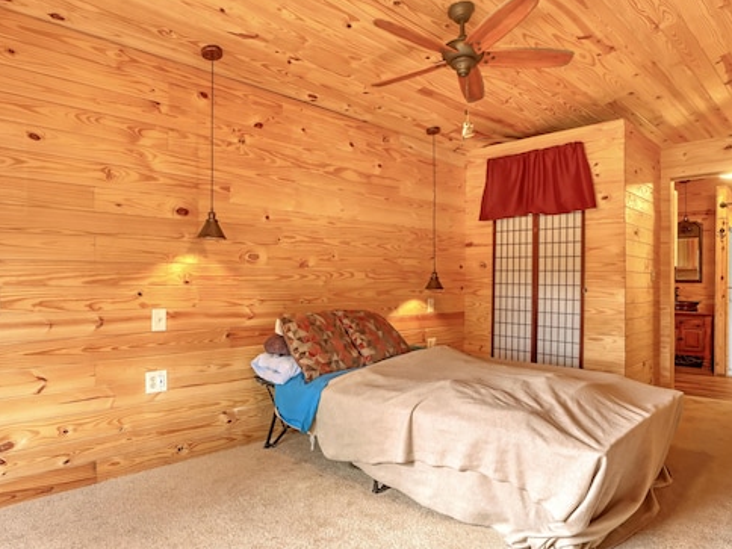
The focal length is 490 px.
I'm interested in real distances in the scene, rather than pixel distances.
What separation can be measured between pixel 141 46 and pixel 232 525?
8.38ft

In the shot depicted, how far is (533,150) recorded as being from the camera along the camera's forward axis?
437 cm

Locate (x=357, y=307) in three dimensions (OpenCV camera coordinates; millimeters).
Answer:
(-67, 264, 3878)

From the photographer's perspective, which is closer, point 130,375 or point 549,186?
point 130,375

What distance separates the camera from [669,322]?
4.68m

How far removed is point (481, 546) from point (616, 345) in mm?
2486

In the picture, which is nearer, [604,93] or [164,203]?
[164,203]

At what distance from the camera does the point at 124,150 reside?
2.74m

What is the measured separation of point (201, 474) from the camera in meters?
2.74

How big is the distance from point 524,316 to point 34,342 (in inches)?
146

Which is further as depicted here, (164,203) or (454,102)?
(454,102)

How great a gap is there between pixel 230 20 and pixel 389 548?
2.60 meters

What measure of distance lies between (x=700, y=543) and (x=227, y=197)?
3.02 metres

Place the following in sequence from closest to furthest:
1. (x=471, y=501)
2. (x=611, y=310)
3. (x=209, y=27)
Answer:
(x=471, y=501) → (x=209, y=27) → (x=611, y=310)

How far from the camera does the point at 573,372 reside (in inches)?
114

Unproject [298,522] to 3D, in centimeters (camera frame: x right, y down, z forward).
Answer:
(-31, 113, 223)

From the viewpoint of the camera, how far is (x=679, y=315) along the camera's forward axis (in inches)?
252

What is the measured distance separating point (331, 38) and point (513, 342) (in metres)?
3.10

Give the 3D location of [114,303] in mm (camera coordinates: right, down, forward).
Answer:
(-1390, 159, 2690)

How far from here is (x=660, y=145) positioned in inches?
185

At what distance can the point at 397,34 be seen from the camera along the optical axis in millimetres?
2109

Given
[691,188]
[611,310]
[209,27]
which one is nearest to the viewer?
[209,27]

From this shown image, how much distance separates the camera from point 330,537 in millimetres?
2103
